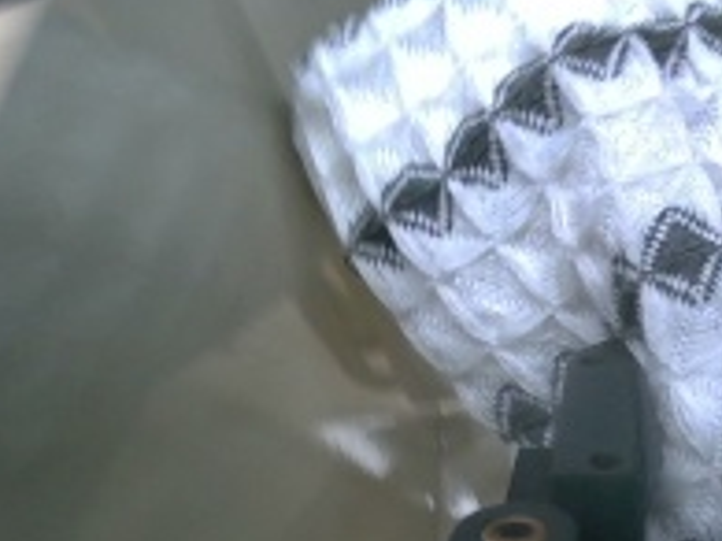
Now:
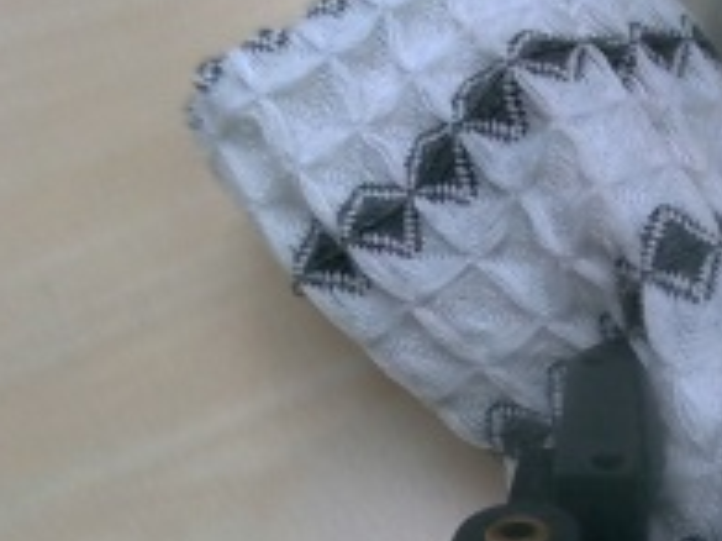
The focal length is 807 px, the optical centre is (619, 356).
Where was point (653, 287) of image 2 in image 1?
moved
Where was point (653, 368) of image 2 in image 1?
moved
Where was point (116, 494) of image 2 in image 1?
out of view
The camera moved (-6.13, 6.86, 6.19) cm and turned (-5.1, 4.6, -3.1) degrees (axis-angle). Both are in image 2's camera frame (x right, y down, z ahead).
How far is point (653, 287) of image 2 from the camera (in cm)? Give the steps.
In image 1: it moved, so can't triangulate
Depth ≈ 9.2 cm
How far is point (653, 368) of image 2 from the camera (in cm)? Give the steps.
In image 1: it moved, so can't triangulate
Depth ≈ 9.3 cm
